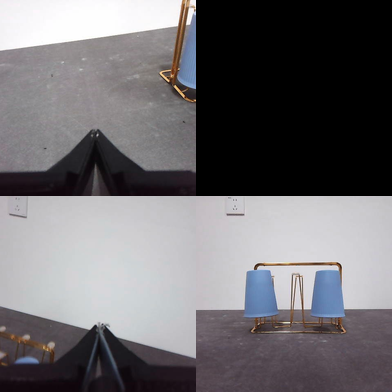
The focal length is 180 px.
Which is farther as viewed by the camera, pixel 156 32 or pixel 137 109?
pixel 156 32

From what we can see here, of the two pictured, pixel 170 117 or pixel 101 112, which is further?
pixel 101 112

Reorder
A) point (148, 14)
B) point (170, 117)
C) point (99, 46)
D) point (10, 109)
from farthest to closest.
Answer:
1. point (148, 14)
2. point (99, 46)
3. point (10, 109)
4. point (170, 117)

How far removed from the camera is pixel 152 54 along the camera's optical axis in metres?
0.53

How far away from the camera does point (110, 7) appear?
2.204ft

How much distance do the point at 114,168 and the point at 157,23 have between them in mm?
770

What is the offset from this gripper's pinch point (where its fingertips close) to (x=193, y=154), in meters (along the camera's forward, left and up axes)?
(0.111, -0.126, -0.046)

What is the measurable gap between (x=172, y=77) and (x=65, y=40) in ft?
1.49

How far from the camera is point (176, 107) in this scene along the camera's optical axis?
0.33m

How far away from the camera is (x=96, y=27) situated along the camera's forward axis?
698 mm

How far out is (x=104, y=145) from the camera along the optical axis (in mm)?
104

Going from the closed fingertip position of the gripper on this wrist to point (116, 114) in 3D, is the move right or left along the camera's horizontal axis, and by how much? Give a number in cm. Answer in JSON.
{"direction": "right", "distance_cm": 3.4}

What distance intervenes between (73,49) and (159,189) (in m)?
0.61

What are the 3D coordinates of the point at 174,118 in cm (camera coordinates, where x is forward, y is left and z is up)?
(30.2, -12.3, -3.4)

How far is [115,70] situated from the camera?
46.2 centimetres

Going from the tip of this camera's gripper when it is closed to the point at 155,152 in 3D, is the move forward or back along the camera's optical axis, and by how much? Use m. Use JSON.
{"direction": "forward", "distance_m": 0.117}

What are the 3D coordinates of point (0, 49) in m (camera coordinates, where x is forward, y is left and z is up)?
(0.670, 0.354, 0.174)

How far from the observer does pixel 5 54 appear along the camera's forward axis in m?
0.63

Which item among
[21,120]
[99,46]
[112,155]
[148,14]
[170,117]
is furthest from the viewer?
[148,14]

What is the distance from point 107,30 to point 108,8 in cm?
7.5

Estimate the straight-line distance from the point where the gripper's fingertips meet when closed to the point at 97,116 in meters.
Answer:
0.19

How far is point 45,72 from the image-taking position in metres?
0.49

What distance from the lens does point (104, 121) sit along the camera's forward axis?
0.31m

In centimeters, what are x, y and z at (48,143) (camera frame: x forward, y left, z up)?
(27.8, 7.5, -6.8)

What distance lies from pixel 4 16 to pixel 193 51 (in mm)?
602

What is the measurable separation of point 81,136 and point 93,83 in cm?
16.2

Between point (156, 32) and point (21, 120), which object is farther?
point (156, 32)
